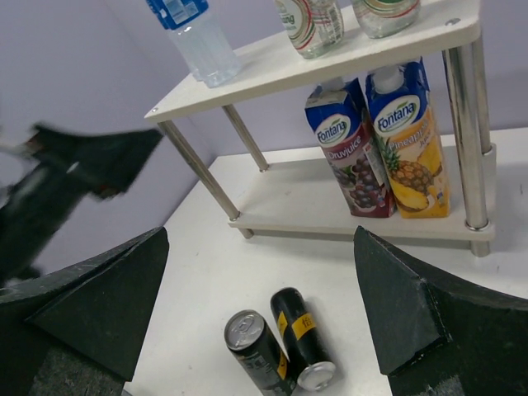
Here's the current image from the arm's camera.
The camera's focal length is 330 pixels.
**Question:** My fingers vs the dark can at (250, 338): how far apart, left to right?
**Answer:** That's 1.9 cm left.

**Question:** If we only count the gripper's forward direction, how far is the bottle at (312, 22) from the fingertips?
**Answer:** That'd be 29.3 cm.

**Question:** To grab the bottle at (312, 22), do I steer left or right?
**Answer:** The answer is right.

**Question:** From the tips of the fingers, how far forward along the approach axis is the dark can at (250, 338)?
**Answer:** The dark can at (250, 338): 3.7 cm.

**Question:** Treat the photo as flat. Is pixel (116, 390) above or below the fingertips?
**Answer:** In the photo, pixel (116, 390) is below the fingertips.

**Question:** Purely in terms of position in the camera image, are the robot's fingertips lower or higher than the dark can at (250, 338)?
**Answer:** In the camera image, the robot's fingertips appear higher than the dark can at (250, 338).

